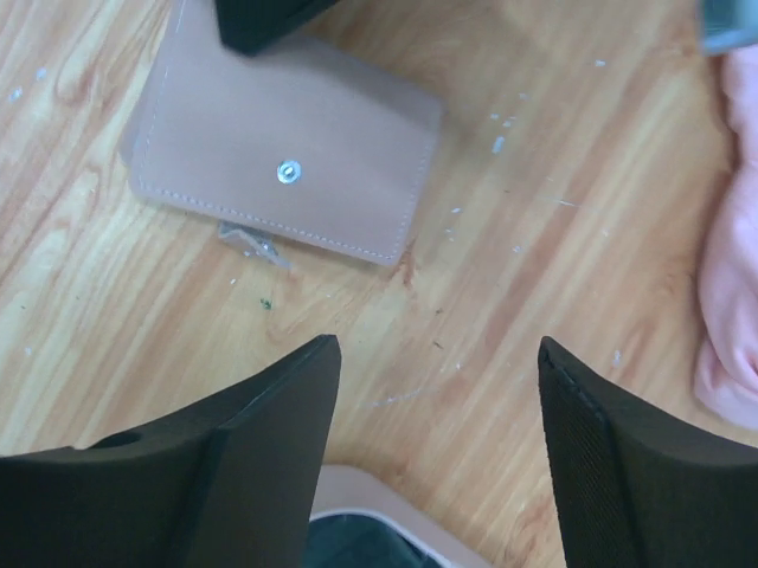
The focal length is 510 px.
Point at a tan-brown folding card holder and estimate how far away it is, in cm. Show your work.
Position in the image: (278, 141)
Edges: (142, 91), (419, 194)
Apparent size = √((419 − 142)² + (194 − 91)²) = 296 px
True size ≈ 11.0 cm
Depth = focal length × true size ÷ apparent size = 510 × 11.0 ÷ 296 = 19.0 cm
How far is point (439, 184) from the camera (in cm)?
24.4
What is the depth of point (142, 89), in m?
0.19
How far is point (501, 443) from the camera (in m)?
0.29
